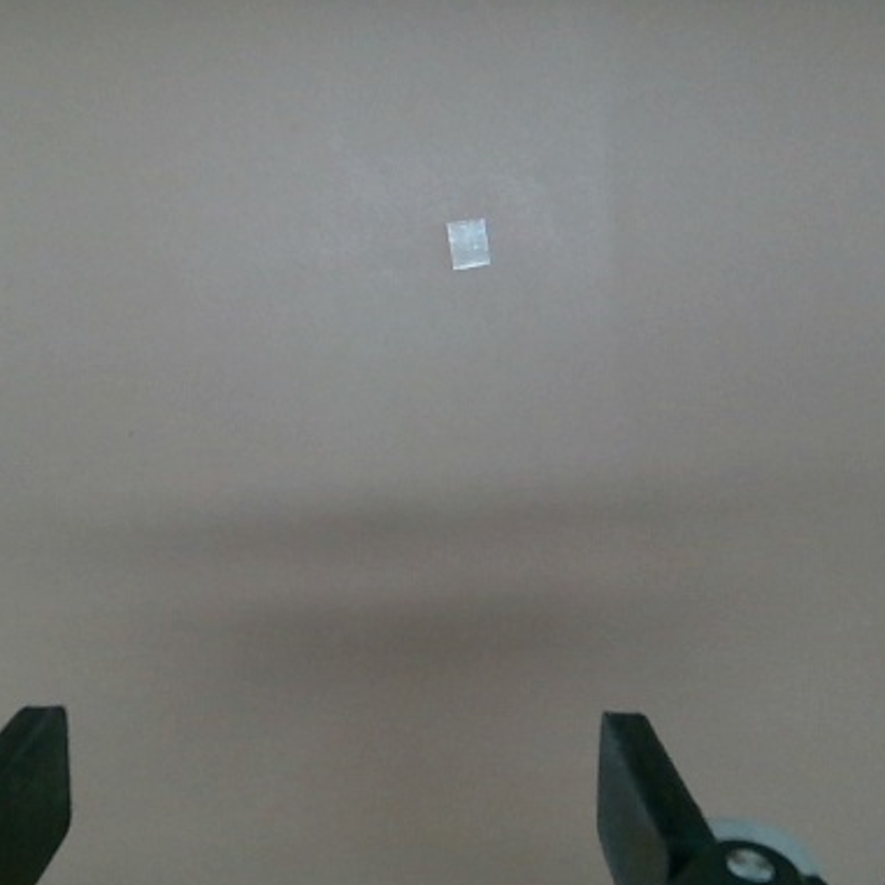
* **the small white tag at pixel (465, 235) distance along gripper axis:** 422 millimetres
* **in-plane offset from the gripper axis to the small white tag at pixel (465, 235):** 56 millimetres to the right, then 124 millimetres up
